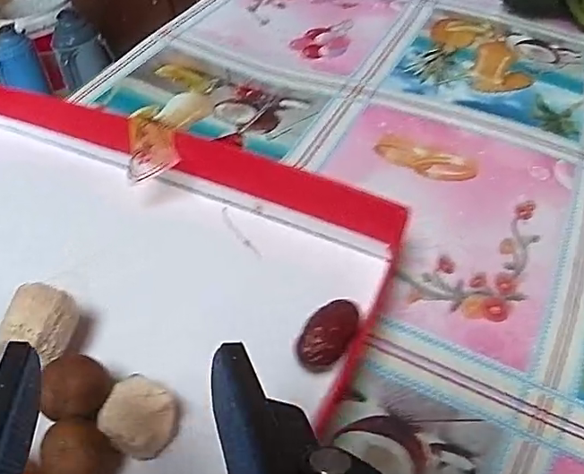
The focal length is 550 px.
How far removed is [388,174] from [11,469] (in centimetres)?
22.3

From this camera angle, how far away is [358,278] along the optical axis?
21.8 centimetres

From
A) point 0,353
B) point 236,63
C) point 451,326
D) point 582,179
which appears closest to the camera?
point 0,353

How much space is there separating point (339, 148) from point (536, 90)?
0.141 m

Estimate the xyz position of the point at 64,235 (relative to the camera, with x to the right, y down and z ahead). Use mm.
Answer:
(-101, 0, 232)

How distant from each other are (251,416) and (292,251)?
0.445 ft

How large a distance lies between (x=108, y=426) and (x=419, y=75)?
0.266m

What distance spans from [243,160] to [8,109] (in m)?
0.154

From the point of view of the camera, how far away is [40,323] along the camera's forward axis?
0.558ft

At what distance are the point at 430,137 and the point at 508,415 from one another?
0.502 feet

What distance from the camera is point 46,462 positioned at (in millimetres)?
146

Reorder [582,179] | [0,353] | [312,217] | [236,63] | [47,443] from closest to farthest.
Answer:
[47,443], [0,353], [312,217], [582,179], [236,63]

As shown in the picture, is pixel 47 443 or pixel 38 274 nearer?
pixel 47 443

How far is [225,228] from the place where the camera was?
0.236 meters

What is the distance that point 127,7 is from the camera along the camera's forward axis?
1492 millimetres

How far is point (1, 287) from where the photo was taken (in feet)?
0.690

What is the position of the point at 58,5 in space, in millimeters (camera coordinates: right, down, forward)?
(-747, -786, 1615)

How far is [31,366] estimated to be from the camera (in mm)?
100

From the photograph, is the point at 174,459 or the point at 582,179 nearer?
the point at 174,459

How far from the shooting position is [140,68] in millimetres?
331

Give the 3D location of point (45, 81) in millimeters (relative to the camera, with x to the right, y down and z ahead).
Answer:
(-768, -503, 1578)

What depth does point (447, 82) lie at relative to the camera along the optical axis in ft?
1.046
